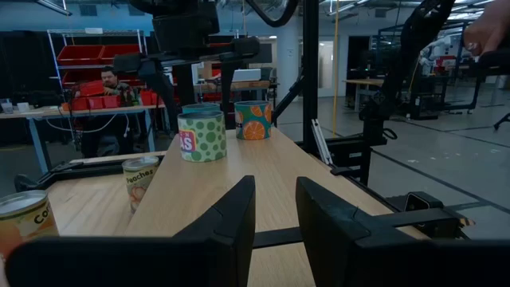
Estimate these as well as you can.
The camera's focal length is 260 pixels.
Say whether the arm needs to shift left or right to align with the green-labelled can at <202, 138>.
a. right b. left

b

how far ahead of the gripper tips is the green-labelled can at <202, 138> along its axis
a. 231.5 centimeters b. 107.0 centimeters c. 49.4 centimeters d. 22.8 centimeters

d

